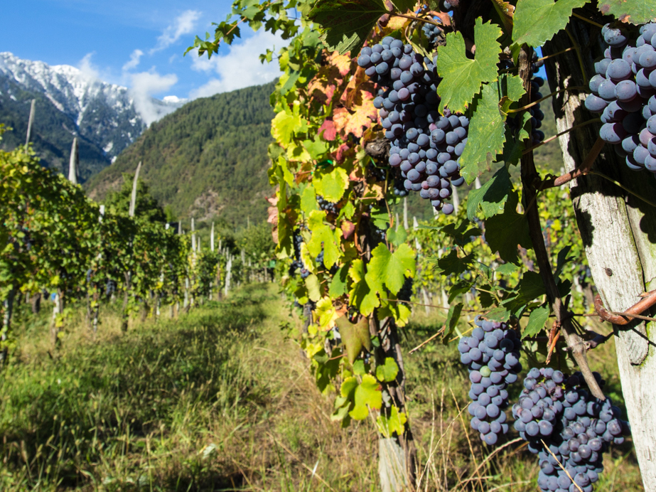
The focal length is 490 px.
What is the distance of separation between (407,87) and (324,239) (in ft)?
3.07

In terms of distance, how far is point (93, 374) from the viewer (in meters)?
4.30

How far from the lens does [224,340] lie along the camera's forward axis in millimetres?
6662

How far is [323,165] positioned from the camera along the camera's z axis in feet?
7.09

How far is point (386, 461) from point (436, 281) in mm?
9105

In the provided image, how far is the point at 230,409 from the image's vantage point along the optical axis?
3.77m

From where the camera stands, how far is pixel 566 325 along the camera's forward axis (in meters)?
1.25

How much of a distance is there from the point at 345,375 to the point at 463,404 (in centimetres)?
203

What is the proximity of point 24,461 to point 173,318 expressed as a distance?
8224 millimetres

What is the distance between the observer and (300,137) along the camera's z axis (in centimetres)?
228

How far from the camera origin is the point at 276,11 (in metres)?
2.22

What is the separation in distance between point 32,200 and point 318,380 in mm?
4930

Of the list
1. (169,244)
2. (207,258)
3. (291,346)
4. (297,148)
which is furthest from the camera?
(207,258)

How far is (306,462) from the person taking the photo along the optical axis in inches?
113

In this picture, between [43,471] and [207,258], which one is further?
[207,258]

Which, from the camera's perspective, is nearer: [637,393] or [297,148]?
[637,393]

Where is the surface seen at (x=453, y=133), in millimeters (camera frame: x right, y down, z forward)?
(270, -261, 1241)

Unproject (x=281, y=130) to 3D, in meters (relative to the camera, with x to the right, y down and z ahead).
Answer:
(-0.24, -0.54, 2.33)

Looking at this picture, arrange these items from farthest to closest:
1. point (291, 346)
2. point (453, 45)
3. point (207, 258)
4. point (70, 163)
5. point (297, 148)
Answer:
1. point (207, 258)
2. point (70, 163)
3. point (291, 346)
4. point (297, 148)
5. point (453, 45)

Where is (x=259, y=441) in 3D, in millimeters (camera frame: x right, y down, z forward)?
(-499, 1331, 3336)

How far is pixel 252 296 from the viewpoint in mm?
19715

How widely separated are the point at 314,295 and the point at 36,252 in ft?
16.7

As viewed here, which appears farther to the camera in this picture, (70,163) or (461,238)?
(70,163)
